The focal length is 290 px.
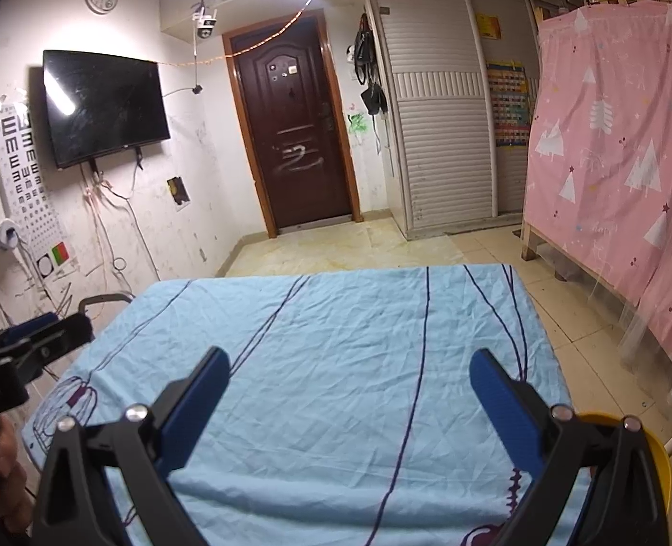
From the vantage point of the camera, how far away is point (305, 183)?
2594mm

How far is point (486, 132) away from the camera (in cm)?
173.4

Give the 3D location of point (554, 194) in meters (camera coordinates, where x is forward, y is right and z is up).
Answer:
(1.179, 1.130, 0.414)

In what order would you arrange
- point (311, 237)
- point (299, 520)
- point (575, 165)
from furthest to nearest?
point (311, 237)
point (575, 165)
point (299, 520)

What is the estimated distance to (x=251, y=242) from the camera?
2763 millimetres

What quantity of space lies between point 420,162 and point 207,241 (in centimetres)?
165.0

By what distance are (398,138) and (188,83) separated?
5.715 ft

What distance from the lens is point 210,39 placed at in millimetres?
1801

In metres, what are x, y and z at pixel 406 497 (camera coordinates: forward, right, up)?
(0.127, 0.038, -0.127)

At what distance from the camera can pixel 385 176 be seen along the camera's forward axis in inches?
94.33

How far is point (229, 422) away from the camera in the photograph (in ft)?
0.664

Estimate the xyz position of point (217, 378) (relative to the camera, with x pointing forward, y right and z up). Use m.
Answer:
(0.096, -0.043, -0.038)

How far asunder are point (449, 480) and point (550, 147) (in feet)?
5.415

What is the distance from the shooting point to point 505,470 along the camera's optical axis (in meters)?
0.125

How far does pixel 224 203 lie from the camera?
246.7 centimetres

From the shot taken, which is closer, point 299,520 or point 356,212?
point 299,520

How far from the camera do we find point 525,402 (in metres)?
0.069

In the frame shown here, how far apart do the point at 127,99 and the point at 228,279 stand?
1.449 metres

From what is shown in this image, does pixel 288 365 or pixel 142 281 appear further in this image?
pixel 142 281

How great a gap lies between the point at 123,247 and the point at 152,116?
2.599 ft

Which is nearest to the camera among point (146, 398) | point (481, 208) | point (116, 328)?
point (146, 398)

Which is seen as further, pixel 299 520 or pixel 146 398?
pixel 146 398

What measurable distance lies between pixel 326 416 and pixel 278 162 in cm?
259.9
